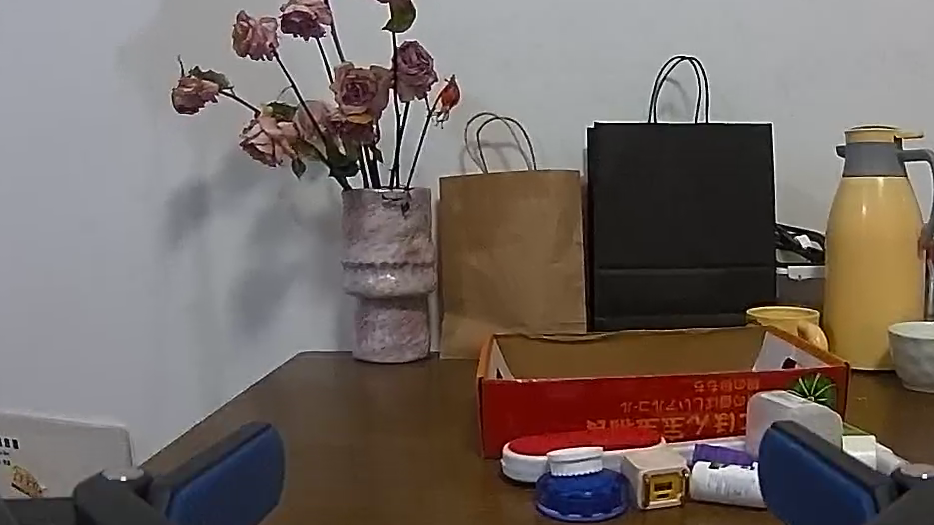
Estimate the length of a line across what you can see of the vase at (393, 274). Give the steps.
Real size ≈ 12.6 cm
Edges: (344, 275), (436, 274)
Apparent size = √((436 − 344)² + (275 − 274)²) = 92 px
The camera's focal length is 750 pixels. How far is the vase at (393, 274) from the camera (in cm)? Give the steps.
Distance = focal length × real size ÷ apparent size = 750 × 12.6 ÷ 92 = 102.7 cm
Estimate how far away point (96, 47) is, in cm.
109.3
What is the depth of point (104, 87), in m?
1.097
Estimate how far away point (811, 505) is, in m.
0.113
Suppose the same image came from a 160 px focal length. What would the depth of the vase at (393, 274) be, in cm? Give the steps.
Distance = focal length × real size ÷ apparent size = 160 × 12.6 ÷ 92 = 21.9 cm
